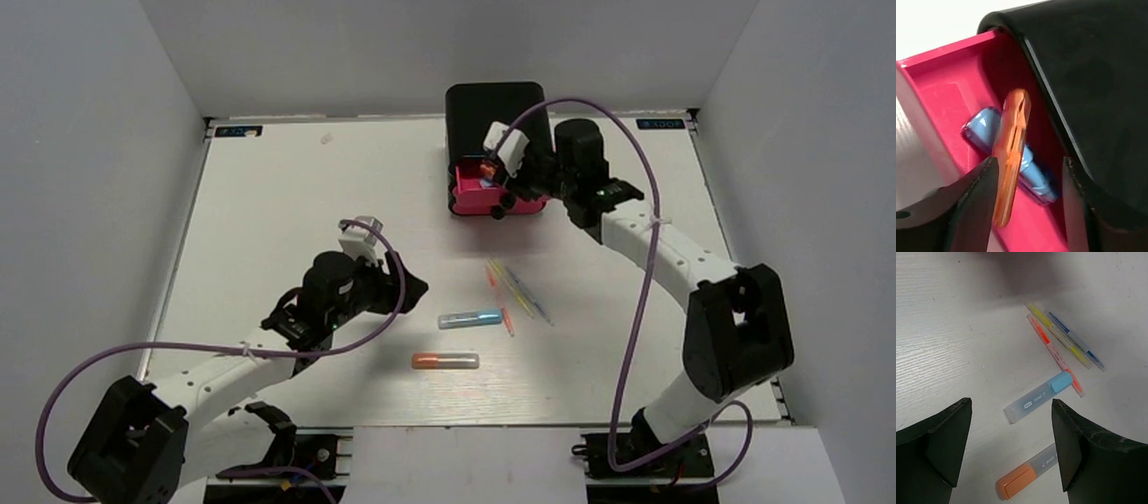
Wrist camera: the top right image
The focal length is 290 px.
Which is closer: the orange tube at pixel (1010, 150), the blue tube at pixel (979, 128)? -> orange tube
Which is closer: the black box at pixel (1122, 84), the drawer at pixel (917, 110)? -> drawer
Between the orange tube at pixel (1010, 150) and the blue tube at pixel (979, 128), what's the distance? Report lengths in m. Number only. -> 0.034
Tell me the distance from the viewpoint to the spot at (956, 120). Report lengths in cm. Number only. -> 19.1
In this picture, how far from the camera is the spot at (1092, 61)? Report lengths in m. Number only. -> 0.192
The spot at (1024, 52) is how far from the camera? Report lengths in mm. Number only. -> 173
